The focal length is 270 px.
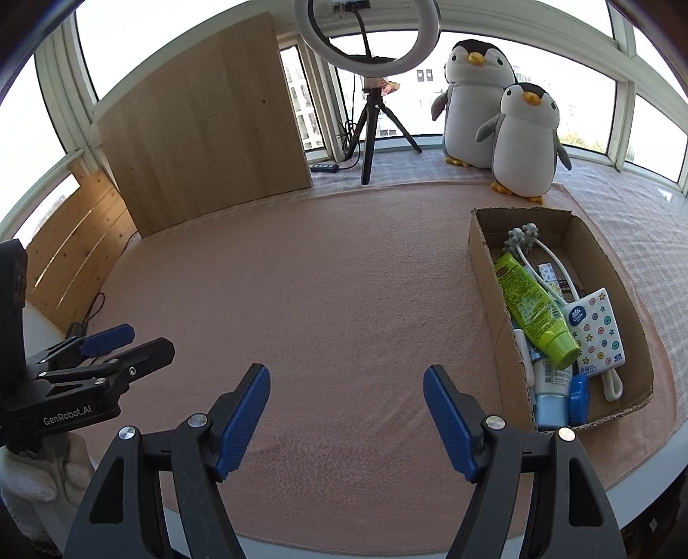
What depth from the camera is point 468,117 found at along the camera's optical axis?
381 millimetres

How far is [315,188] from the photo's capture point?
0.508m

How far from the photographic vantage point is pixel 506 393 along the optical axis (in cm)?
19.5

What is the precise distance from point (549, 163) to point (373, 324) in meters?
0.396

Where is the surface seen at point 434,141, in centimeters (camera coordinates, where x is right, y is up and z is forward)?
(21.7, 38.1, 53.6)

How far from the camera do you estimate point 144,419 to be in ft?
0.854

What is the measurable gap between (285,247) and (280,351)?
0.181 m

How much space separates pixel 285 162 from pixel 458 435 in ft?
1.779

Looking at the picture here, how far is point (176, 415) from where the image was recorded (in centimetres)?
26.0

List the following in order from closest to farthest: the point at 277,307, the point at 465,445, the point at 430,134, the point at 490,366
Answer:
the point at 465,445 < the point at 490,366 < the point at 277,307 < the point at 430,134

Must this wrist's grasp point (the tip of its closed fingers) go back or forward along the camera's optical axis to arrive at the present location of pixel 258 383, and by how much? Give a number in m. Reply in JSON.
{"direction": "back", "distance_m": 0.032}

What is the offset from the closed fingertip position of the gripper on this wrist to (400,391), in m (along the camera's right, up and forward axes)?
(0.051, -0.052, 0.109)

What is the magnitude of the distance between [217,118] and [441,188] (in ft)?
1.545

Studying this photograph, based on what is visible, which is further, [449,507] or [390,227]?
[390,227]

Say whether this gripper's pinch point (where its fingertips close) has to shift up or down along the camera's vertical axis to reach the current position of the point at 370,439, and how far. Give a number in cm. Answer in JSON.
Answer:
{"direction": "down", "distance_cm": 9.1}

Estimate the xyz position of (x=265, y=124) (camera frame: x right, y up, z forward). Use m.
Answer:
(-0.156, 0.341, 0.424)

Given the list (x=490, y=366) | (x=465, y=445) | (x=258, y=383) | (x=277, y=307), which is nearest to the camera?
(x=465, y=445)

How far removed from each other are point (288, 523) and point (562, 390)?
270 mm

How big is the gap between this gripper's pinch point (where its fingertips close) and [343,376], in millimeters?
137

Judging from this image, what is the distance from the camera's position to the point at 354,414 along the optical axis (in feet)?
0.765

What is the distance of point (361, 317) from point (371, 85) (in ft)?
1.373

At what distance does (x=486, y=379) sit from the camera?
0.735 feet

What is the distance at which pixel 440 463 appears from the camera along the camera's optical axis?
0.188 meters

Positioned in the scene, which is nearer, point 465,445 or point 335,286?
point 465,445

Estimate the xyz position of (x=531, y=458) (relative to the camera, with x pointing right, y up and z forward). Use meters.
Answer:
(0.059, -0.050, 0.057)

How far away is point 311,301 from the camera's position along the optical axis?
32.7 centimetres

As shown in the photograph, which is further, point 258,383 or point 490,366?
point 490,366
